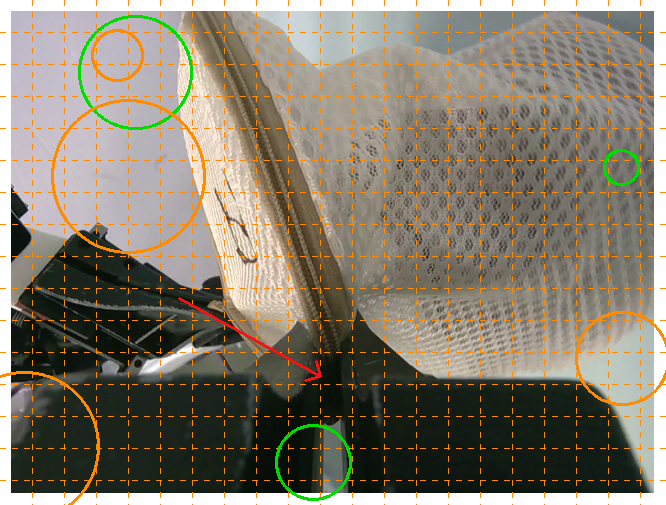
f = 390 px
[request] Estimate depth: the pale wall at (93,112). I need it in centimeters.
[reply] 63.7 centimetres from the camera.
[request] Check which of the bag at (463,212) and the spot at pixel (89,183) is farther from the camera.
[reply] The spot at pixel (89,183) sits farther back.
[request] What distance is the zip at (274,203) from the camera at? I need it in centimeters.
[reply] Roughly 9.5 centimetres.
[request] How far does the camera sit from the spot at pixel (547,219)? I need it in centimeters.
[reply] Depth: 13.9 centimetres.
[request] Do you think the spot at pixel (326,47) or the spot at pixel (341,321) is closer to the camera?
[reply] The closer one is the spot at pixel (341,321).
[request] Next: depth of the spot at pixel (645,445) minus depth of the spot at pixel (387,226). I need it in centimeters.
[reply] 5.7 centimetres, approximately.
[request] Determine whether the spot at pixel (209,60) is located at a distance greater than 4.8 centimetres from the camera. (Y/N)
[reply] Y
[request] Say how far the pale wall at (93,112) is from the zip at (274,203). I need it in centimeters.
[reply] Close to 69.0 centimetres.
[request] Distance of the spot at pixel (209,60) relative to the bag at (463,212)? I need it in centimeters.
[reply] roughly 9.3 centimetres
